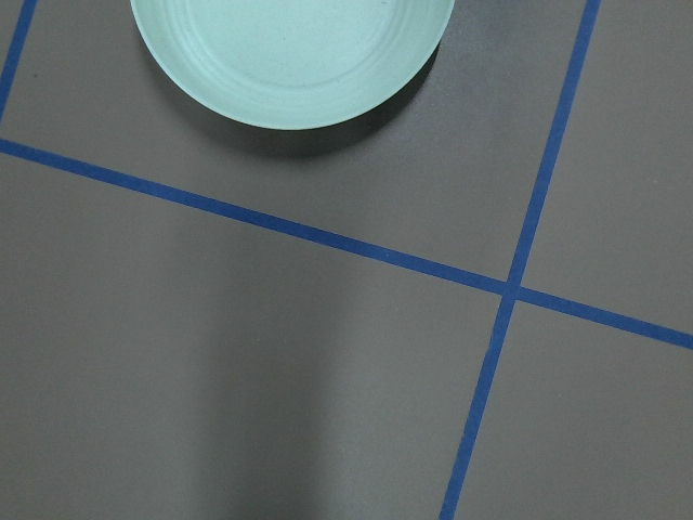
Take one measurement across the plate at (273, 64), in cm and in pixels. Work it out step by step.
Physical span ≈ 18.0 cm
Edges: (160, 65), (422, 65)
Span in the image = 422 - 160 = 262 px
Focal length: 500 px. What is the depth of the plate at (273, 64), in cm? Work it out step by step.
Distance from the camera = focal length × physical span / span in the image = 500 × 18.0 / 262 = 34.4 cm
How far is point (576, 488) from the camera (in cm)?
36.3
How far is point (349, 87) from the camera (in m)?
0.356
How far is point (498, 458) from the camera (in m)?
0.365
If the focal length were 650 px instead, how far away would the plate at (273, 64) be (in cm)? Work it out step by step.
Distance from the camera = focal length × physical span / span in the image = 650 × 18.0 / 262 = 44.7 cm
